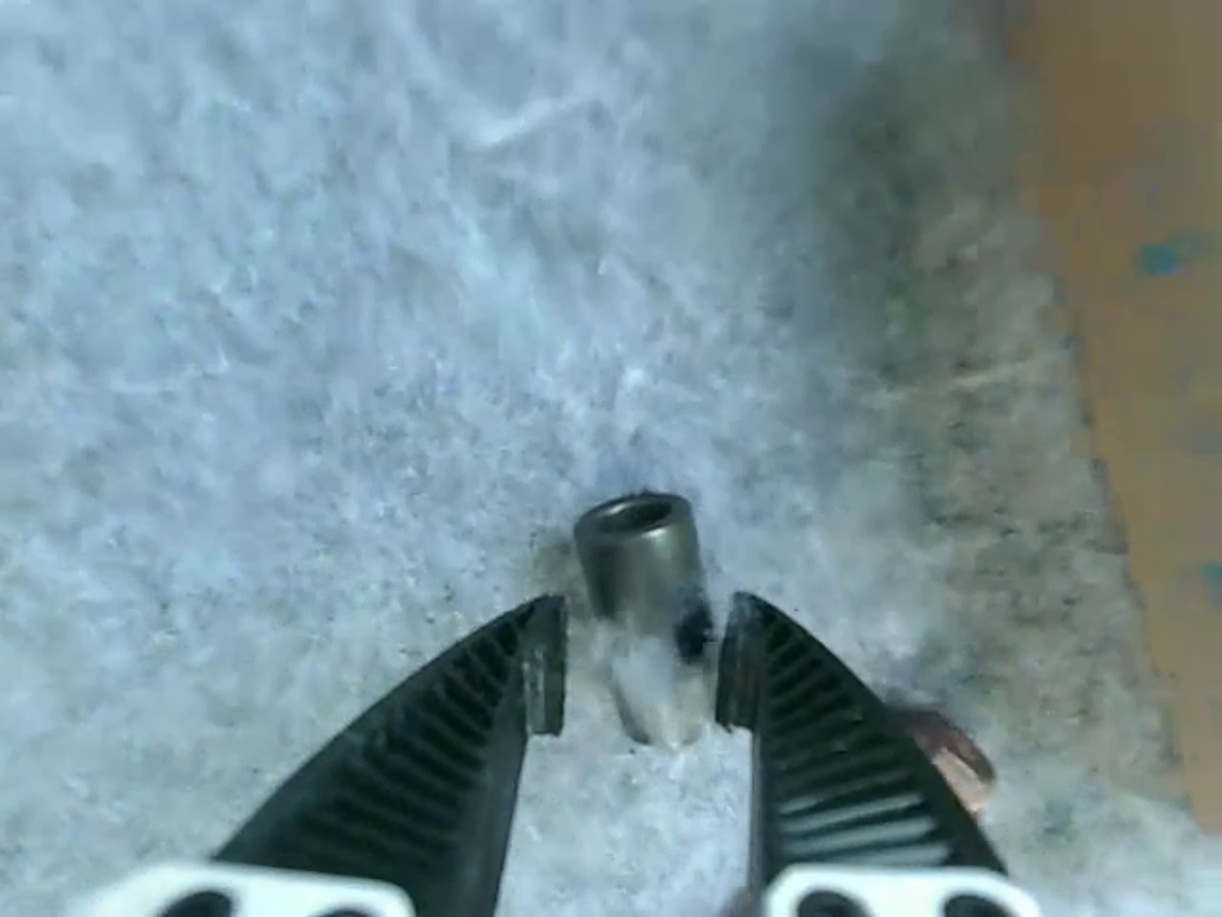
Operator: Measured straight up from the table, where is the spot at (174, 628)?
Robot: 0.000 m
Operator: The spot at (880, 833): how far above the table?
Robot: 0.057 m
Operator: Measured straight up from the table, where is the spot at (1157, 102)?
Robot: 0.030 m
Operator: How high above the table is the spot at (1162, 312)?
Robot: 0.023 m
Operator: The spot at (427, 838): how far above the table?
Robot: 0.054 m
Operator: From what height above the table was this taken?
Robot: 0.125 m
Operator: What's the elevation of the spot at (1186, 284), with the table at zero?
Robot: 0.028 m
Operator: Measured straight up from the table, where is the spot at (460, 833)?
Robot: 0.053 m
